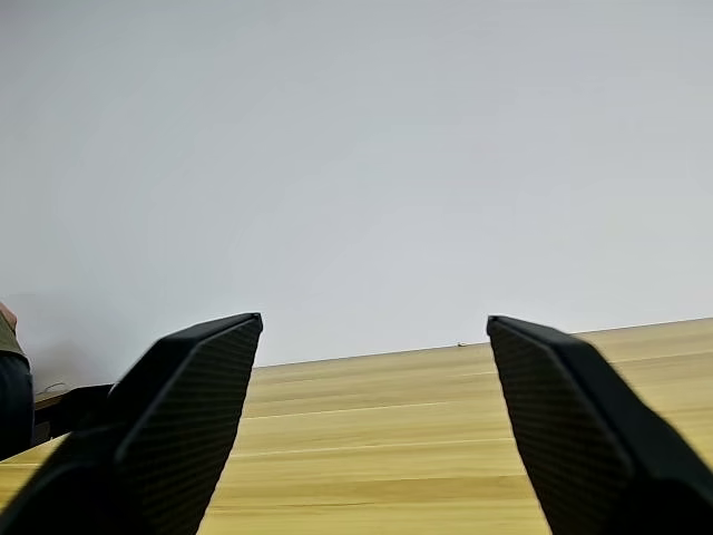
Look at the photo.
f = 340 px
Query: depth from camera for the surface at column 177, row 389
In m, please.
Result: Close to 0.061 m.
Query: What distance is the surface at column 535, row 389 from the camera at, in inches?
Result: It's roughly 2.8 in from the lens.
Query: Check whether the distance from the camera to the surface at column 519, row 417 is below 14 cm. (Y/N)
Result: Y
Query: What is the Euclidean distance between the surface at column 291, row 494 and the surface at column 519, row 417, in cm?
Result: About 31.2 cm apart.
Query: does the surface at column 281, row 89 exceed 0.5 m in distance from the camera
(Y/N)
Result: Y
